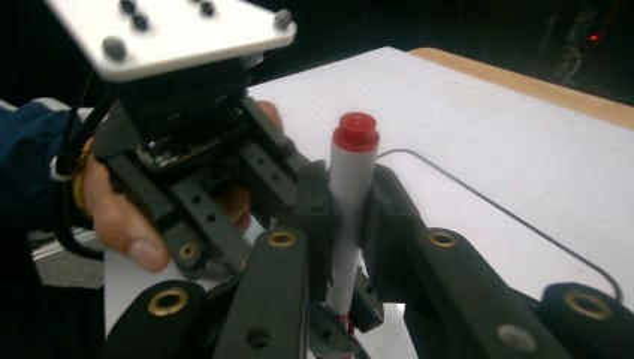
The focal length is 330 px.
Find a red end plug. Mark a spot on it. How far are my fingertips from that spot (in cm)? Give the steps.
Where the fingertips would meet: at (342, 198), depth ≈ 11.2 cm
Red end plug: at (356, 133), depth ≈ 7.8 cm
Forward = object depth - fingertip depth = 7.8 - 11.2 = -3.4 cm
Right of the fingertips ≈ 0.1 cm
Down from the fingertips ≈ -1.7 cm
Total distance = sqrt(forward^2 + right^2 + down^2) = sqrt((-3.4)^2 + 0.1^2 + (-1.7)^2) = 3.8 cm
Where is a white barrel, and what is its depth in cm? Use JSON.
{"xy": [352, 175], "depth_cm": 8.4}
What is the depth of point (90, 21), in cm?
9.3
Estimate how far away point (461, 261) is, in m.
0.06
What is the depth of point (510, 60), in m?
1.50
